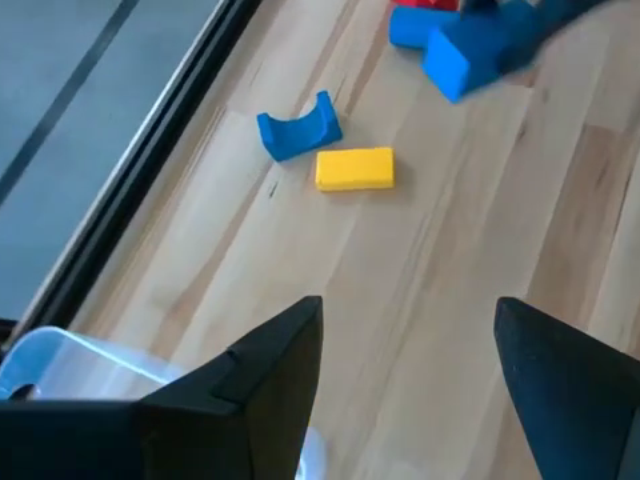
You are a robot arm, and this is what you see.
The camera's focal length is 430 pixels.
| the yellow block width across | 31 millimetres |
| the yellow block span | 60 millimetres |
